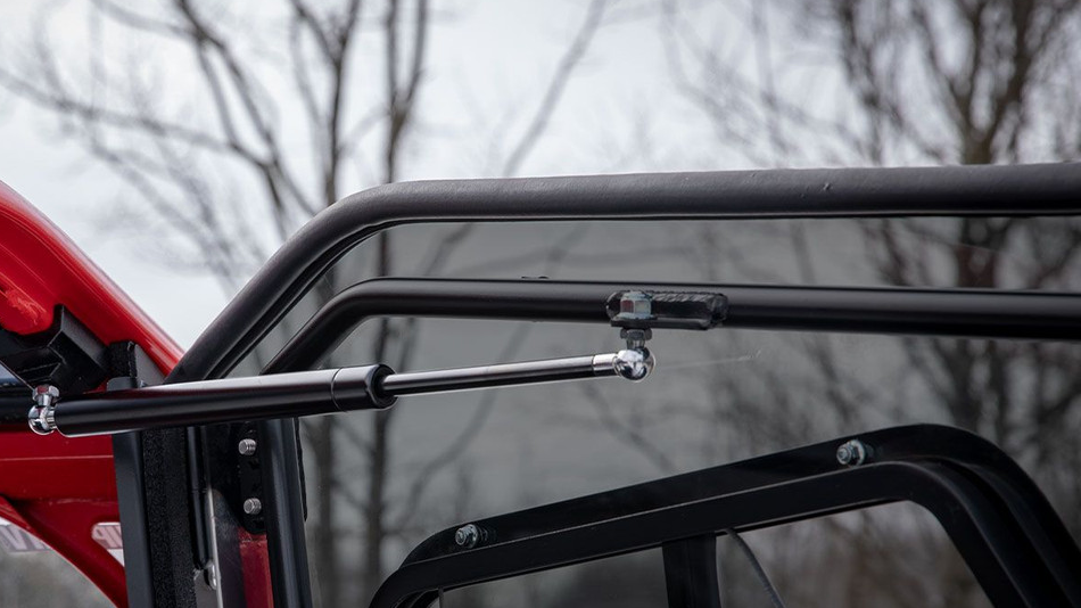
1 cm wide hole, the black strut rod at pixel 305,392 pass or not no
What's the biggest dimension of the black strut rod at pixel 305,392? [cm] 31.6 cm
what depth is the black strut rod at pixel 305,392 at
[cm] 101.5 cm
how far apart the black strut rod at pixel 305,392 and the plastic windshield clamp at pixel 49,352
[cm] 18.1 cm
